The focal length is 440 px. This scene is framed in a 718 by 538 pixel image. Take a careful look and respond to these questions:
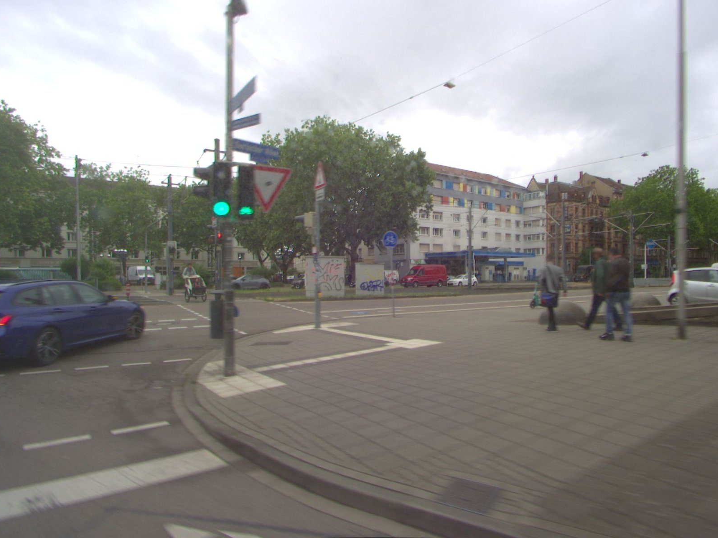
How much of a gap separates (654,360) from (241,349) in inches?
300

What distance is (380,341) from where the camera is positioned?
31.7 ft

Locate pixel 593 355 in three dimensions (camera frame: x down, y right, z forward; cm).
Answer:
(136, 383, 704)

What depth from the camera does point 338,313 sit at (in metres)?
17.3

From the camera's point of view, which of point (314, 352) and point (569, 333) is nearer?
point (314, 352)

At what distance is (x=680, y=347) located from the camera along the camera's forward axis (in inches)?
289

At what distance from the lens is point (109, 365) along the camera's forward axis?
787 cm

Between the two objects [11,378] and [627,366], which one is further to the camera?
[11,378]

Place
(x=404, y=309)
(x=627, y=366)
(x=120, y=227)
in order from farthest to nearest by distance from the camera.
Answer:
(x=120, y=227) → (x=404, y=309) → (x=627, y=366)

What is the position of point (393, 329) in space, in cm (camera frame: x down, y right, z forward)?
(155, 92, 1165)

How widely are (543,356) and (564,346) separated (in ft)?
3.32

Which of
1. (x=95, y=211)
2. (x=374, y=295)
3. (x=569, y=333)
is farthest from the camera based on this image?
(x=95, y=211)

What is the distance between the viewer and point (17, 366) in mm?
7634

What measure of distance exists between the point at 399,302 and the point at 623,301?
46.9ft

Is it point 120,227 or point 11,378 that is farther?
point 120,227

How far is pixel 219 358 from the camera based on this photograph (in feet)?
27.9

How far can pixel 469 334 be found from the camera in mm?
10183

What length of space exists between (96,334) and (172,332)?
2.56 meters

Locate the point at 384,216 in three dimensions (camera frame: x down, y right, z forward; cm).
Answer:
(-611, 316, 5310)

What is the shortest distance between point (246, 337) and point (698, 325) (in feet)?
34.9

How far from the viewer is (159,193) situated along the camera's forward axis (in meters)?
70.2

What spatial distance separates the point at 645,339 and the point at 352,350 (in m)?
5.73

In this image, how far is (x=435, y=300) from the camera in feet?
77.9
